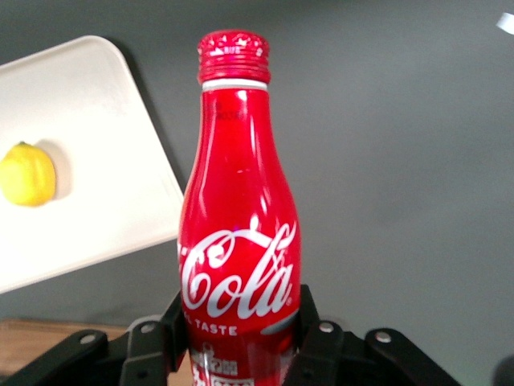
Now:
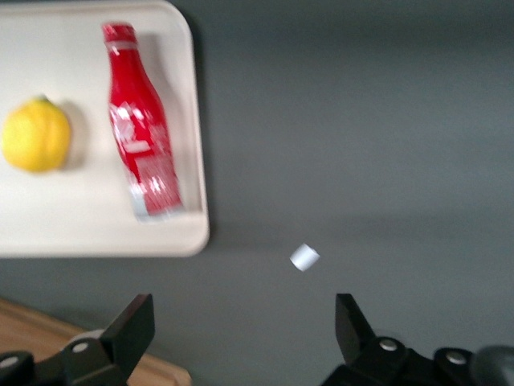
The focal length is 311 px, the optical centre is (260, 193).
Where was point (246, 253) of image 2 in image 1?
hidden
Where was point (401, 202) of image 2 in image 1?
[339, 143]
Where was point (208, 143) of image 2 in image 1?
[167, 141]
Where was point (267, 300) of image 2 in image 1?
hidden
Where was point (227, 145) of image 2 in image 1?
[183, 138]
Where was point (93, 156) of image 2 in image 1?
[78, 179]
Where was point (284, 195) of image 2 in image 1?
hidden
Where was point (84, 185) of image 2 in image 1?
[78, 205]
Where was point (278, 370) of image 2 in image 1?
hidden
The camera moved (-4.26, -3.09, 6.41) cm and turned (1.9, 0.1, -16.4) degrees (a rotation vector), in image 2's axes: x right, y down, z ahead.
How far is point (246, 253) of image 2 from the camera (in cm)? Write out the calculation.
Match in image 1: hidden, so can't triangulate
Estimated depth ~ 37.2 cm
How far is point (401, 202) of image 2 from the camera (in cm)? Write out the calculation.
Match in image 1: (339, 143)
Lens distortion: small
Without the rotation = (339, 143) rotated by (-1.9, -0.1, 16.4) degrees = (348, 178)
Disparity in x = 348 - 401 = -53 px
Pixels from centre = 348 - 260 = 88 px
Depth = (focal length * move right - pixels from centre * move ahead) / disparity = (311 * (-4.26) - 88 * 6.41) / (-53) = (-1324.86 - 564.08) / (-53) = -1888.94 / (-53) = 35.6 cm
